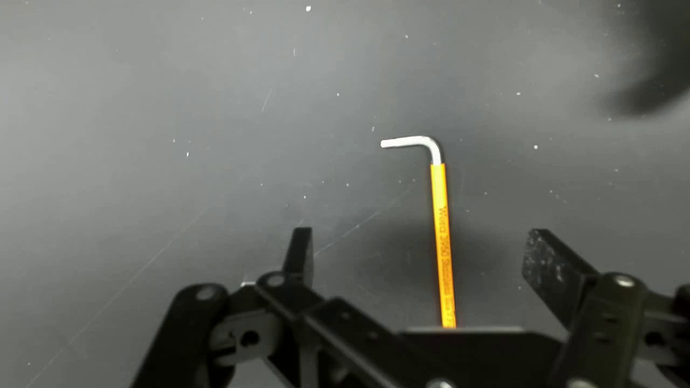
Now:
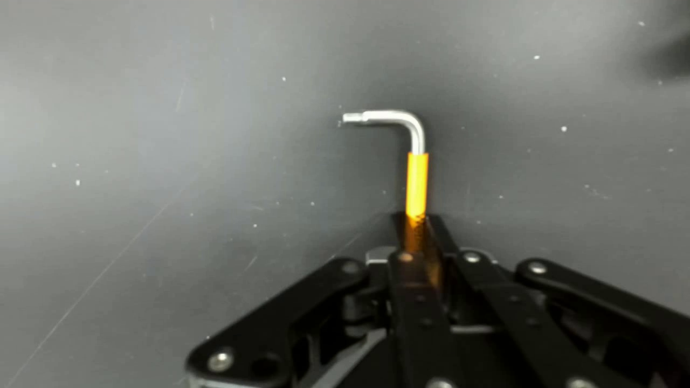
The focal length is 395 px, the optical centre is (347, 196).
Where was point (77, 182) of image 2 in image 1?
[187, 153]
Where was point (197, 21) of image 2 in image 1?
[283, 50]
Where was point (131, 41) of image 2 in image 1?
[238, 60]
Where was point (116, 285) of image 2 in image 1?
[201, 230]
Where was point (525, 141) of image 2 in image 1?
[507, 154]
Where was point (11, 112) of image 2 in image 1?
[151, 101]
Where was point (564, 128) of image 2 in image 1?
[536, 146]
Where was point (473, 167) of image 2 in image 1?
[466, 169]
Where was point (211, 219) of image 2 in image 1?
[274, 189]
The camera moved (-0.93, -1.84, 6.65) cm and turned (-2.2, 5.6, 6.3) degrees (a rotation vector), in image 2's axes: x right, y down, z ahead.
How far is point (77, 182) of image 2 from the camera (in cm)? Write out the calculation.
Match in image 1: (187, 153)
Lens distortion: small
With the camera's turn undone = (187, 153) rotated by (2.2, -5.6, -6.3) degrees = (134, 156)
Disparity in x = 134 - 77 = 57 px
Pixels from centre = 134 - 347 = -213 px
Depth = (focal length * move right - pixels from centre * move ahead) / disparity = (395 * (-0.93) - (-213) * 6.65) / 57 = (-367.35 - (-1416.45)) / 57 = 1049.1 / 57 = 18.4 cm
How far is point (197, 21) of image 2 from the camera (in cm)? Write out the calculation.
Match in image 1: (283, 50)
Lens distortion: small
With the camera's turn undone = (283, 50) rotated by (2.2, -5.6, -6.3) degrees = (224, 39)
Disparity in x = 224 - 197 = 27 px
Pixels from centre = 224 - 347 = -123 px
Depth = (focal length * move right - pixels from centre * move ahead) / disparity = (395 * (-0.93) - (-123) * 6.65) / 27 = (-367.35 - (-817.95)) / 27 = 450.6 / 27 = 16.7 cm
